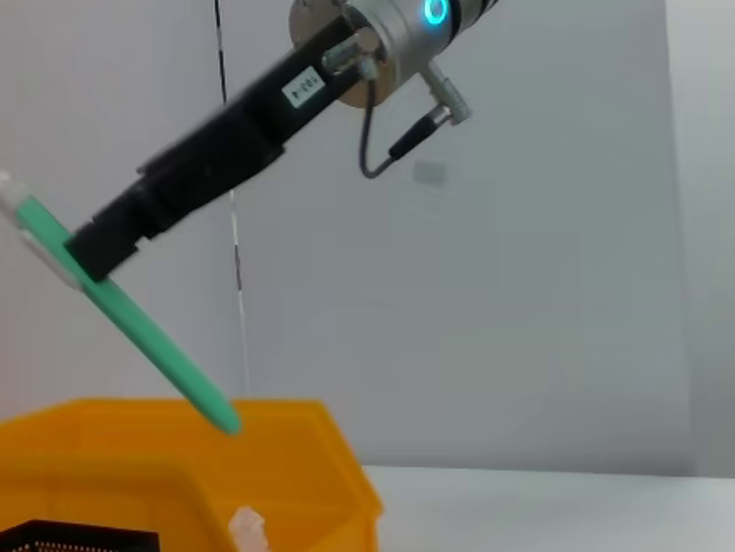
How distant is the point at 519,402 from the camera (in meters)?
0.87

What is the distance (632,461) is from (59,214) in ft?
1.62

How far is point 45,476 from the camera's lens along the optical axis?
0.49 m

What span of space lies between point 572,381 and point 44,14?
0.51 m

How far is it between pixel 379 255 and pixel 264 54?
0.712 feet

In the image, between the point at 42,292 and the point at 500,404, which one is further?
the point at 500,404

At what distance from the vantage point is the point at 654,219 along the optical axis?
0.83m

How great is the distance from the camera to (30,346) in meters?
0.69

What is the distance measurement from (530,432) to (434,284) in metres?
0.15

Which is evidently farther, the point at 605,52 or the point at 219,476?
the point at 605,52

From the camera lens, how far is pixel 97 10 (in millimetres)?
781

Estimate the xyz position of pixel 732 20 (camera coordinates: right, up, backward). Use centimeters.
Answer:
(61.4, 43.1, -175.1)

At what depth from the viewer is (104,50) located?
788 mm

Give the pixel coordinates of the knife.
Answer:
(120, 301)

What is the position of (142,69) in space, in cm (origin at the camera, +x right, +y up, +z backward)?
(-18.6, 17.1, -83.2)

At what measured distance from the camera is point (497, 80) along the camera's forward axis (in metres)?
0.87

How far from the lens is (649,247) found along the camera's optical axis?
2.732 feet

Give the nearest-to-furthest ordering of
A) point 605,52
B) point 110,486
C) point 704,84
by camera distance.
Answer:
point 110,486, point 605,52, point 704,84
